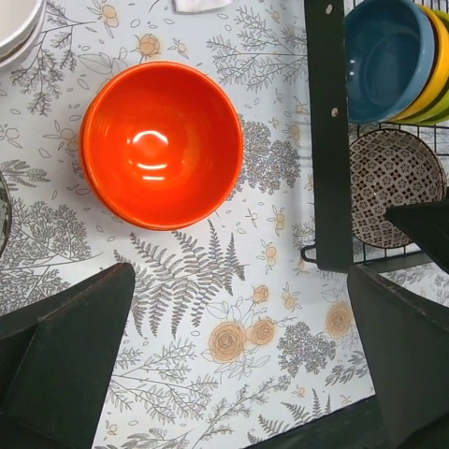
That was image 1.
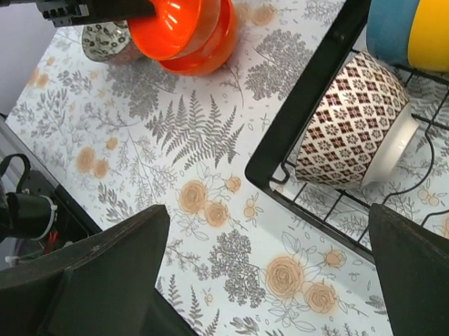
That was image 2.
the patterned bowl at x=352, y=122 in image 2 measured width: 7.0 cm.
